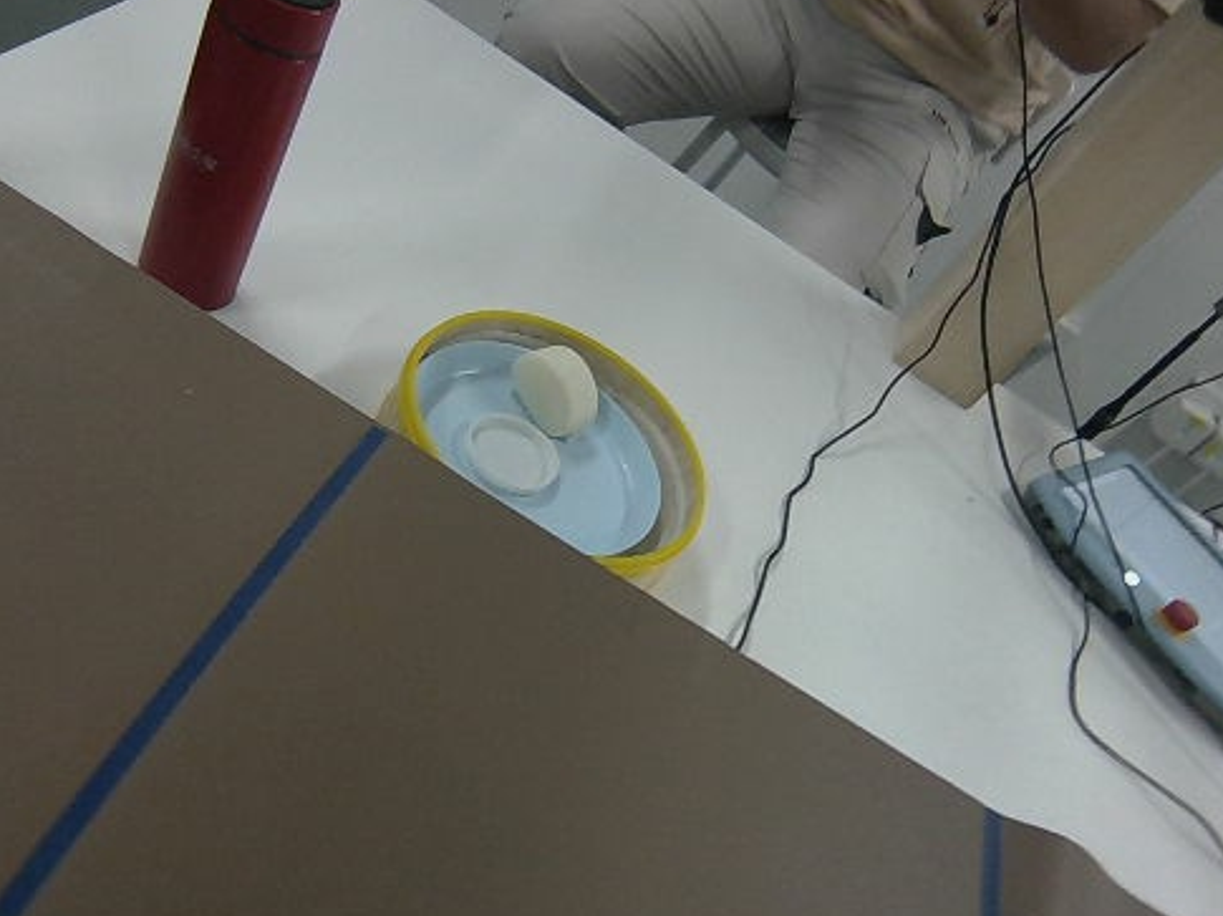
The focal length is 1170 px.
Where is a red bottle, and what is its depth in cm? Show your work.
Location: (245, 127)
Endpoints: (180, 106), (287, 144)
Apparent size = √((287 − 180)² + (144 − 106)²) = 114 px
Real size ≈ 6.1 cm
Depth = focal length × real size ÷ apparent size = 1170 × 6.1 ÷ 114 = 62.6 cm
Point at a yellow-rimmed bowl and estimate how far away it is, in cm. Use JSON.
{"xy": [629, 543], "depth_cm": 76.0}
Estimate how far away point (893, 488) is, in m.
1.026
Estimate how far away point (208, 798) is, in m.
0.460
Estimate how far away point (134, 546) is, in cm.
51.4
